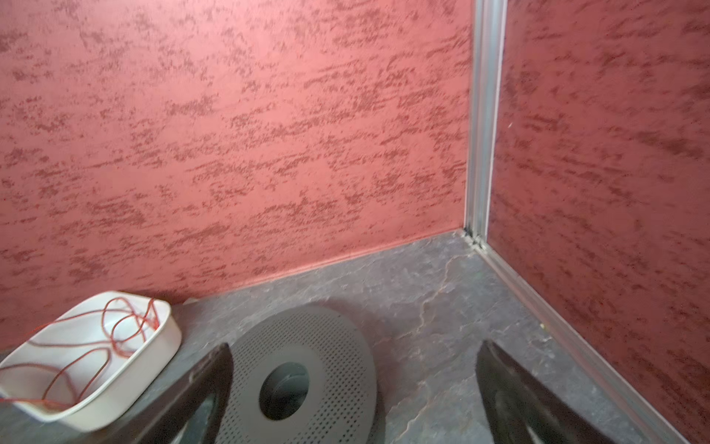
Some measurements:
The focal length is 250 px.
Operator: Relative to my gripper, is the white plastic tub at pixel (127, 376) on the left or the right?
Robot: Left.
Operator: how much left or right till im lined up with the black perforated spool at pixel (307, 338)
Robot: Left by 51 mm.
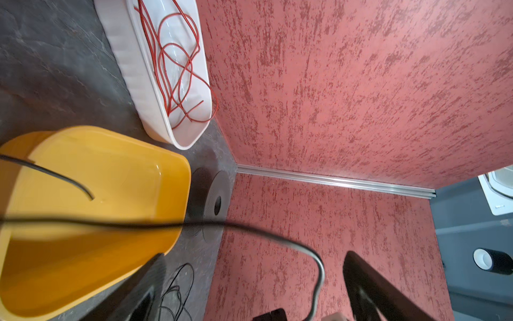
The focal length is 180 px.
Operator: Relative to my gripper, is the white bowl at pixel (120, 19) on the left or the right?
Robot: Left.
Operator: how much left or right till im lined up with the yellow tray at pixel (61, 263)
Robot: Left by 228 mm.
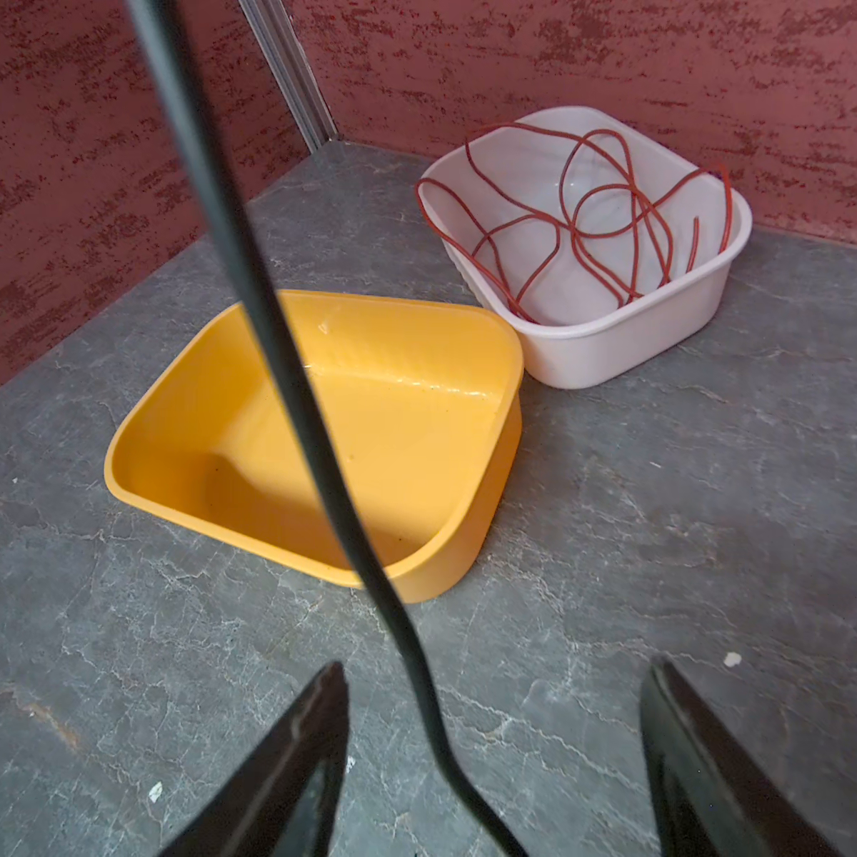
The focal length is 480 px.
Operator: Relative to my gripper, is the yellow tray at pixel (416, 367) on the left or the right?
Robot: Left.
